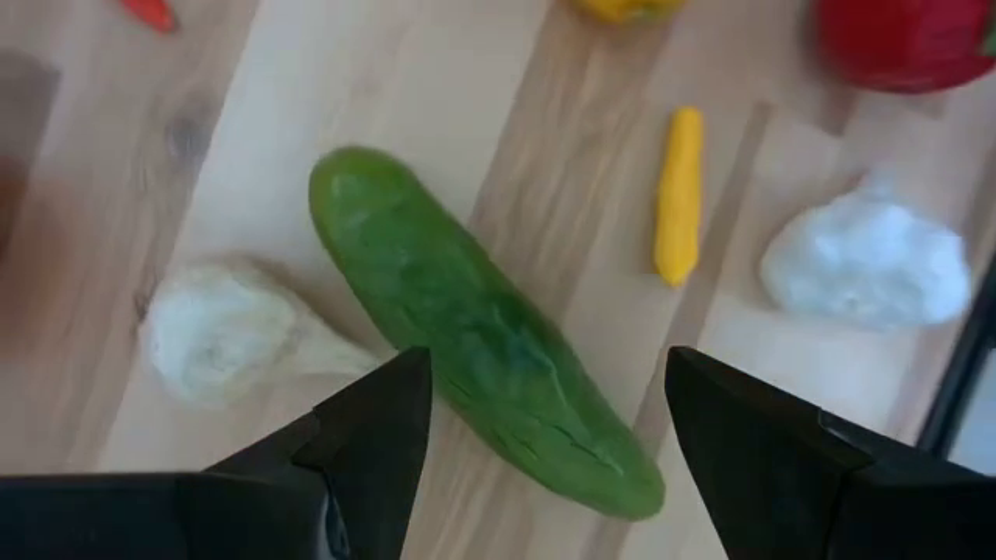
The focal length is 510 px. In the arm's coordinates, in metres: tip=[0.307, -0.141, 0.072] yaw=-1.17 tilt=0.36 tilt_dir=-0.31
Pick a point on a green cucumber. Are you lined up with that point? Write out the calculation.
Green cucumber: pixel (473, 336)
Where the gripper would land: (505, 339)
Gap right in the image ≈ -0.009 m
Gap up in the image ≈ 0.001 m
Image right, in the arm's axes = (cos(yaw), sin(yaw)) = (cos(-1.17), sin(-1.17)) = (0.390, -0.921)
Image up, in the arm's axes = (-sin(yaw), cos(yaw)) = (0.921, 0.390)
Move = gap right · image right + gap up · image up = -0.009 · (0.390, -0.921) + 0.001 · (0.921, 0.390) = (-0.003, 0.009) m
Goal = tip + move = (0.307, -0.141) + (-0.003, 0.009) = (0.304, -0.132) m
Distance to move = √((-0.003)² + 0.009²) = 0.009 m
Lined up (within 0.02 m)? 0.009 < 0.02, so yes
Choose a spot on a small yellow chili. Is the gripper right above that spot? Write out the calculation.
Small yellow chili: pixel (676, 196)
Where the gripper would land: (505, 339)
Gap right in the image ≈ 0.070 m
Gap up in the image ≈ 0.045 m
Image right, in the arm's axes = (cos(yaw), sin(yaw)) = (cos(-1.17), sin(-1.17)) = (0.390, -0.921)
Image up, in the arm's axes = (-sin(yaw), cos(yaw)) = (0.921, 0.390)
Move = gap right · image right + gap up · image up = 0.070 · (0.390, -0.921) + 0.045 · (0.921, 0.390) = (0.069, -0.047) m
Goal = tip + move = (0.307, -0.141) + (0.069, -0.047) = (0.376, -0.188) m
Distance to move = √(0.069² + (-0.047)²) = 0.083 m
Lined up (within 0.02 m)? 0.083 ≥ 0.02, so no
